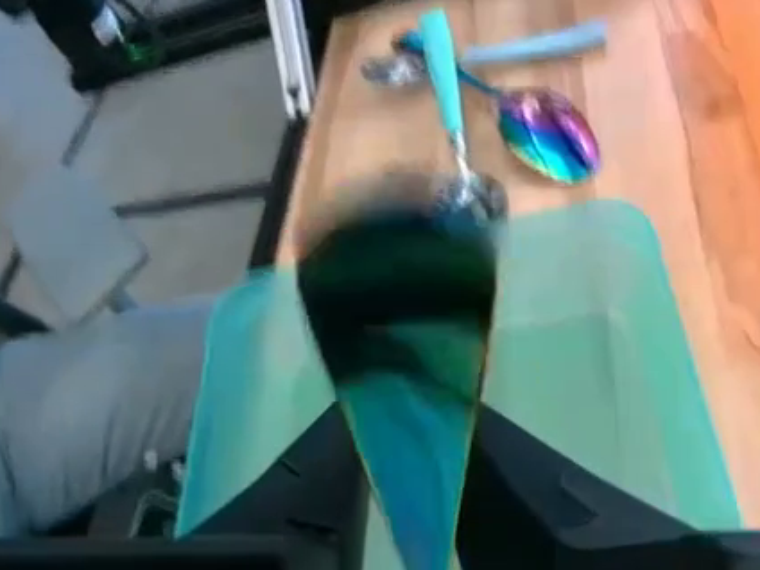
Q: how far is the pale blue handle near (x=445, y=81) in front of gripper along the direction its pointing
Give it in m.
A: 0.294
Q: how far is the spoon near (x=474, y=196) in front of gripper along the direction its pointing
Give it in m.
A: 0.237
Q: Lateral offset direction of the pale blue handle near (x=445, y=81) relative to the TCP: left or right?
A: right
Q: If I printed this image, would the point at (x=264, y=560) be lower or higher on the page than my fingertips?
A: lower
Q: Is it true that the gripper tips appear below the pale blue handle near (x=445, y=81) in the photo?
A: yes
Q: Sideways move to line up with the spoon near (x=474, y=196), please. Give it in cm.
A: 5.1 right
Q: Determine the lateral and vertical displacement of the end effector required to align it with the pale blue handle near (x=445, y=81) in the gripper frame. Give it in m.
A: 0.040 right, then 0.068 up
